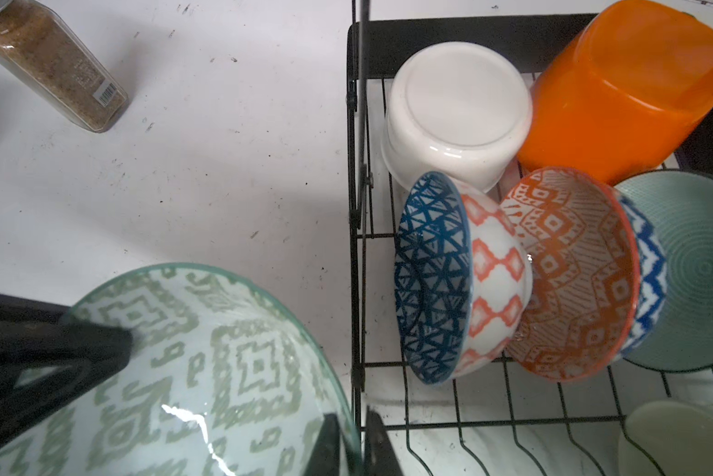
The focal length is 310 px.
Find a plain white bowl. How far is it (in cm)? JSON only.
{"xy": [461, 104], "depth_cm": 21.5}
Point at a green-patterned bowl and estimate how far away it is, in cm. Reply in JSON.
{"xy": [183, 446], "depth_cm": 13.2}
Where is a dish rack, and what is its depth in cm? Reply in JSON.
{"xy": [525, 448], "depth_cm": 21.8}
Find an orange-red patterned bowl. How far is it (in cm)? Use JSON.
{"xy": [567, 215], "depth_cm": 21.1}
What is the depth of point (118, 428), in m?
0.122
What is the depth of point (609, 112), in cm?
19.3
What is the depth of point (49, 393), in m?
0.097
